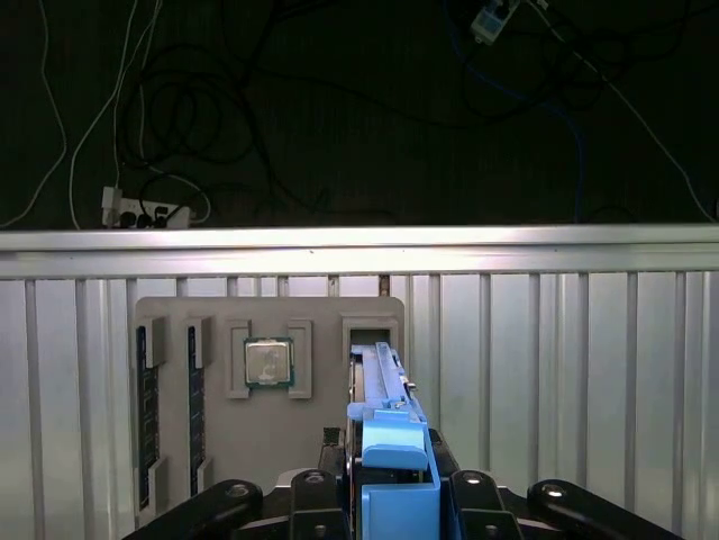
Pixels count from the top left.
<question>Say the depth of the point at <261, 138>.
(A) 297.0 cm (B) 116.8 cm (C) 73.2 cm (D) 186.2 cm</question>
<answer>B</answer>
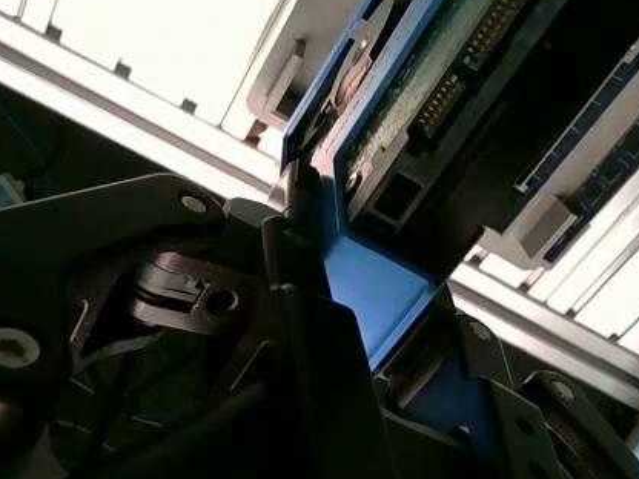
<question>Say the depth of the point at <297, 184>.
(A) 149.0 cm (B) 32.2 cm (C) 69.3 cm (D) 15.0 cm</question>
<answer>D</answer>
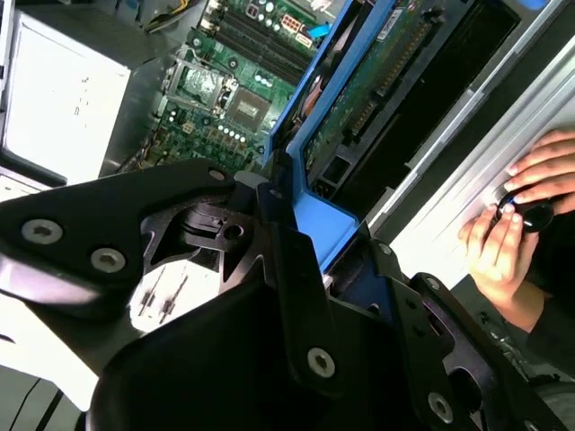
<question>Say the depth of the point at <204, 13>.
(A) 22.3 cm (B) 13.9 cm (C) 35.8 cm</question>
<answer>C</answer>
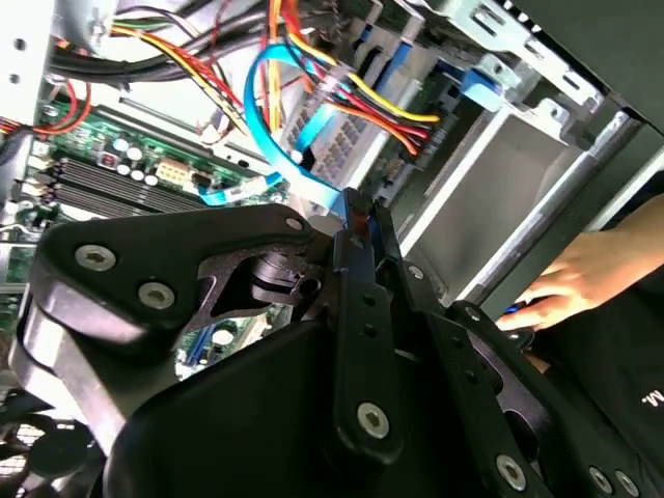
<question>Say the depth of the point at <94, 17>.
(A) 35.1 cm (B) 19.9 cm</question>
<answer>B</answer>
